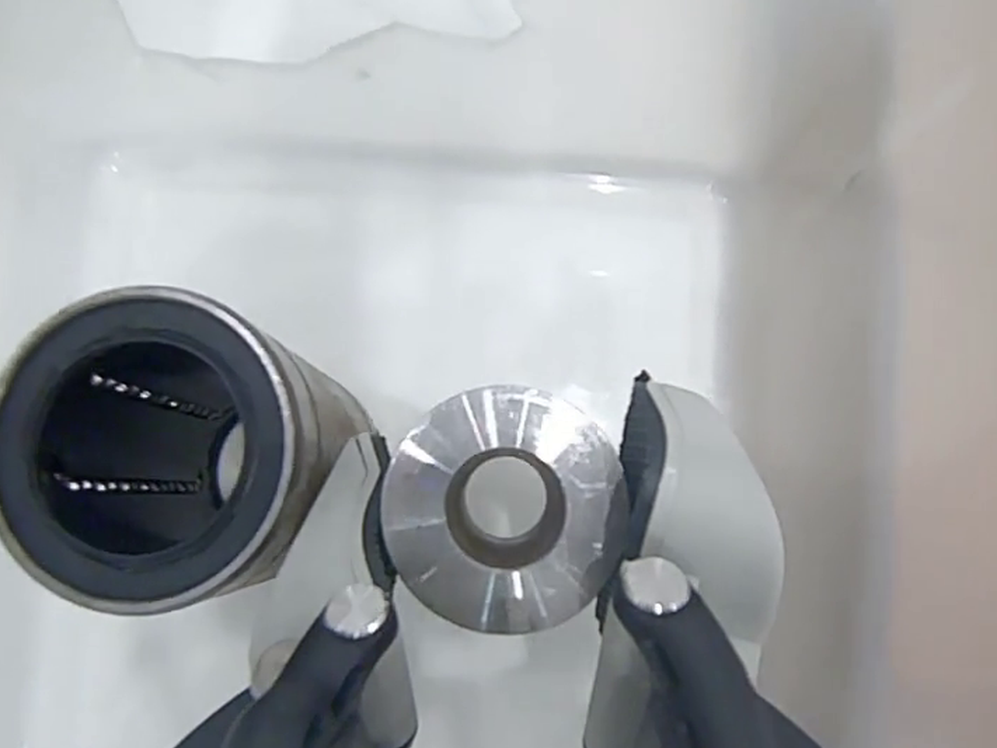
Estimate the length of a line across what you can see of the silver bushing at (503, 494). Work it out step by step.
Physical size ≈ 4.2 cm
Endpoints: (486, 633), (518, 385)
Size in the image = √((518 − 486)² + (633 − 385)²) = 250 px
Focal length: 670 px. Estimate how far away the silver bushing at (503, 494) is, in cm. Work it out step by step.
Depth = focal length × physical size / size in the image = 670 × 4.2 / 250 = 11.3 cm
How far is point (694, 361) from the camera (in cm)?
17.6
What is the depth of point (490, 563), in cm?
11.1
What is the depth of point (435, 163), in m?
0.18
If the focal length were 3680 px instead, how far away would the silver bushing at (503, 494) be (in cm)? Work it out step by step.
Depth = focal length × physical size / size in the image = 3680 × 4.2 / 250 = 61.8 cm
